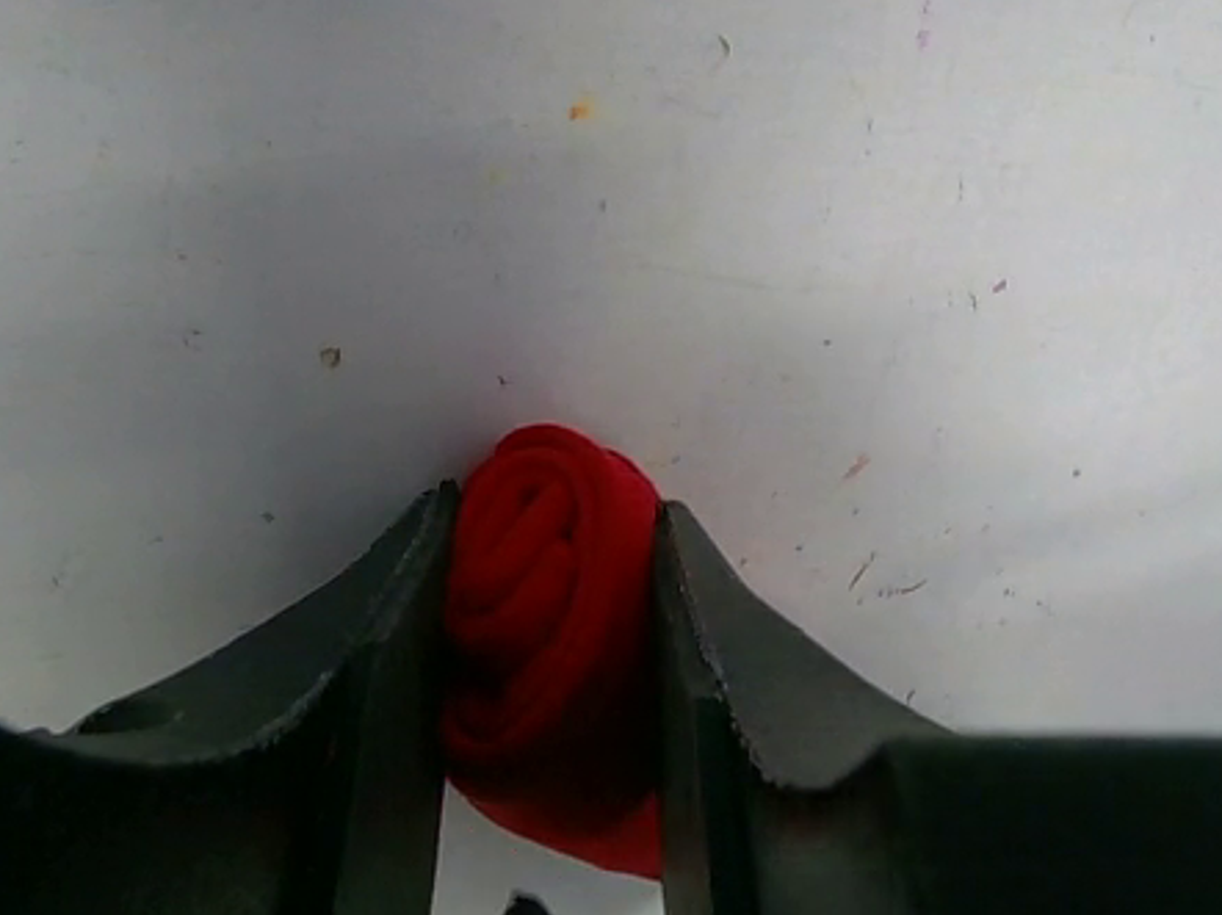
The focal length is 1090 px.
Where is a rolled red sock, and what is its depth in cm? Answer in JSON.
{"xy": [554, 615], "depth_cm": 13.2}
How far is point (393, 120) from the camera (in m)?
0.123
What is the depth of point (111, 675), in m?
0.137
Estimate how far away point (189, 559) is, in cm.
13.5
